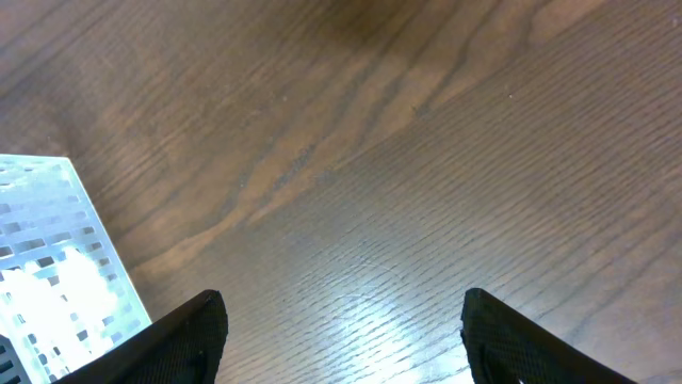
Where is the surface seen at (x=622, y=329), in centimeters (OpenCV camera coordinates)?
(18.1, 8.8, 21.7)

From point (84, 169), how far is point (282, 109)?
17.4 centimetres

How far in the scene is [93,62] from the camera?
10.37 inches

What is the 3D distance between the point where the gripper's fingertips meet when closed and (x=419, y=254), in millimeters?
151

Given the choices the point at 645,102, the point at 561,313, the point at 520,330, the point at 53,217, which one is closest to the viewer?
the point at 520,330

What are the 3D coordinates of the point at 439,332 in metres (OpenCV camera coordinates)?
(0.071, 0.098, 0.239)

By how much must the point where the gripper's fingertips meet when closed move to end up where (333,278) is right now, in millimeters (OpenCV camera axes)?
(-3, 29, 154)

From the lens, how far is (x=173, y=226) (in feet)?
0.879

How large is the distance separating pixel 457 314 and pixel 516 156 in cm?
11.2

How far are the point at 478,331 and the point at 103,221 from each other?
298 mm

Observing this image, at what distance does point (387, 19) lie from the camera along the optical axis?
221mm

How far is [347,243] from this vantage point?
0.243 metres

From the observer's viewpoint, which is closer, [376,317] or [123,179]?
[376,317]

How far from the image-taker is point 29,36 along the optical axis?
27.1 cm

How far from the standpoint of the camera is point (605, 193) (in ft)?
0.688

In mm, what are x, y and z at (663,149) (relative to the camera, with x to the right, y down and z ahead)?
(191, -24, 201)

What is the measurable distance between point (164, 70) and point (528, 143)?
256mm

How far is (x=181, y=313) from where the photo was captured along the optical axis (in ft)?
0.250

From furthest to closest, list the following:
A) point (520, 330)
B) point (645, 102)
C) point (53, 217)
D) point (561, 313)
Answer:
point (53, 217) → point (561, 313) → point (645, 102) → point (520, 330)

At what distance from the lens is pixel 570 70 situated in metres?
0.205

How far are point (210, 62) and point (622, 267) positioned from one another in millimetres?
304

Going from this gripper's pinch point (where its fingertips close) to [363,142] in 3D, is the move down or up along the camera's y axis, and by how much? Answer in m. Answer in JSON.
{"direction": "up", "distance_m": 0.067}

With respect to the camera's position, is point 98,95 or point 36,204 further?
point 98,95

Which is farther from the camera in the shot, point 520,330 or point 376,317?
point 376,317

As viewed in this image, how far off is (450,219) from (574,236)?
7.7cm

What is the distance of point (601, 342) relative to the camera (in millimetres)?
220

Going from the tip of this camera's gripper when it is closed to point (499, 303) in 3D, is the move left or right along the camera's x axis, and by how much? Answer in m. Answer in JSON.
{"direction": "right", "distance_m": 0.038}
